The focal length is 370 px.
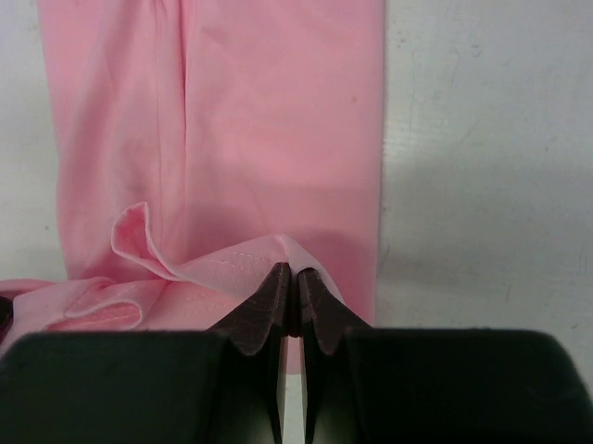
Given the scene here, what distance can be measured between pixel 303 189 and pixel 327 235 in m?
0.030

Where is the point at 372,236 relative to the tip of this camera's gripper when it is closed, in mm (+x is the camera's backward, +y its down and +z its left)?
(-58, -10, -47)

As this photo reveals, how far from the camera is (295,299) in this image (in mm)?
136

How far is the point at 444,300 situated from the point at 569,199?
0.267 ft

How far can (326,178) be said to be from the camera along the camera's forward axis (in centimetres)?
20.9

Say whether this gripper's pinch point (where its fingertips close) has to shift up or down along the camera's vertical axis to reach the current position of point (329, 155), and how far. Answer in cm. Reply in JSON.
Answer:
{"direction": "up", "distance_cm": 5.6}

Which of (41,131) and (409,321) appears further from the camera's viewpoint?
(41,131)

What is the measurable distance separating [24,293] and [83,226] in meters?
0.072

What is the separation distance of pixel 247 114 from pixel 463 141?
12.2cm

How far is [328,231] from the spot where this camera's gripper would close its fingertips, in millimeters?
67

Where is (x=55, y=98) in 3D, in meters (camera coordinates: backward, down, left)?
(-0.257, -0.087, 0.171)

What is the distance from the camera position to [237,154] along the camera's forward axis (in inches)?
8.74

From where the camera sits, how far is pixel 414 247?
0.205m

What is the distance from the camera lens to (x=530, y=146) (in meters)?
0.185

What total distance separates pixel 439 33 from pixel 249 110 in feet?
0.365

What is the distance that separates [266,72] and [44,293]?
172 millimetres

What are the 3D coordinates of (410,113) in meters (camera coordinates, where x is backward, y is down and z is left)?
(-0.198, -0.059, -0.063)

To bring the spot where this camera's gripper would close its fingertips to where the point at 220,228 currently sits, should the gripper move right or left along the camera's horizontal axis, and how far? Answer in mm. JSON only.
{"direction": "left", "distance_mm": 44}

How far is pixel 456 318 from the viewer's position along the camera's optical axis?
0.204 m

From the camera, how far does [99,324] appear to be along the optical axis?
196mm

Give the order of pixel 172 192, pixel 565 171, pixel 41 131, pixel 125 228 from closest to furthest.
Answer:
pixel 565 171 < pixel 125 228 < pixel 172 192 < pixel 41 131

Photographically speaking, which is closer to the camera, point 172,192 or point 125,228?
point 125,228

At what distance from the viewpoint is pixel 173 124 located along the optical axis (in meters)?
0.231

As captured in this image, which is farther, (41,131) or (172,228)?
(41,131)

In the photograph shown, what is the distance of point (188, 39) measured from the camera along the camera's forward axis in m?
0.222

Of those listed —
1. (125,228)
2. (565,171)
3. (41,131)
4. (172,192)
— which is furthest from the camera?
(41,131)

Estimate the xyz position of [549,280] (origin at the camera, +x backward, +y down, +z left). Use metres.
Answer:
(-0.190, 0.032, -0.134)
